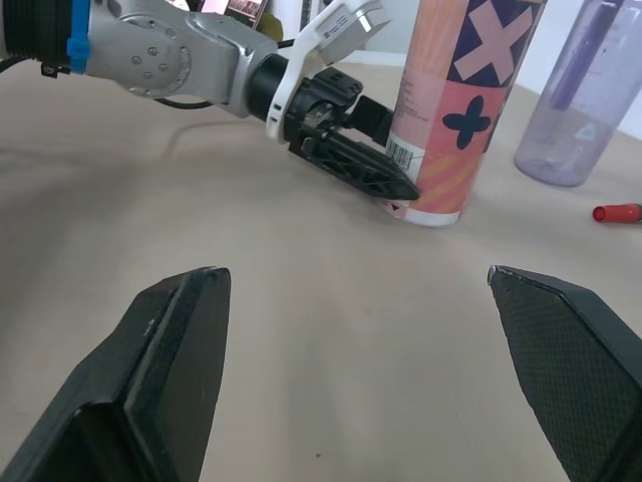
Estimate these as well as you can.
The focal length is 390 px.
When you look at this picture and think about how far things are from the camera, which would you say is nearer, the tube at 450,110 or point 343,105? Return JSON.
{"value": "tube at 450,110"}
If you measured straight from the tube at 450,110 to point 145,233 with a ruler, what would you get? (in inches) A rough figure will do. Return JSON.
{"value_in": 7}
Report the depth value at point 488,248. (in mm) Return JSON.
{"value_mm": 256}
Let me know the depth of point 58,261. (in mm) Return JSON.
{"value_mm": 195}
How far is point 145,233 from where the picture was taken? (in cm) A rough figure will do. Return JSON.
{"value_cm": 22}
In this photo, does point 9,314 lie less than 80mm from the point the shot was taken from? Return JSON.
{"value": false}
